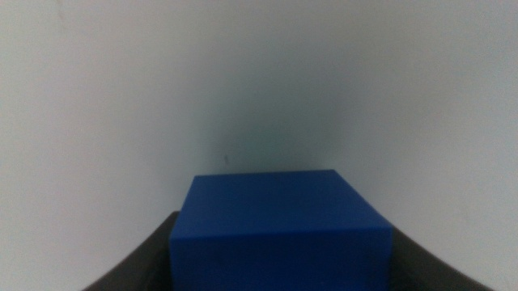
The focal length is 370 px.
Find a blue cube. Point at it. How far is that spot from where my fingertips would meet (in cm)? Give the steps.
Where the fingertips would meet: at (274, 235), depth ≈ 11.9 cm
Blue cube: at (278, 230), depth ≈ 9.2 cm
Ahead = object depth − fingertip depth = 9.2 − 11.9 = -2.7 cm
Right of the fingertips ≈ 0.0 cm
Down from the fingertips ≈ -0.8 cm
Total distance = √(ahead² + right² + down²) = √((-2.7)² + 0.0² + (-0.8)²) = 2.8 cm
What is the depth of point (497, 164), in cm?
16.5
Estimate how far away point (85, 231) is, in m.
0.147
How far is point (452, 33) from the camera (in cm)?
14.8
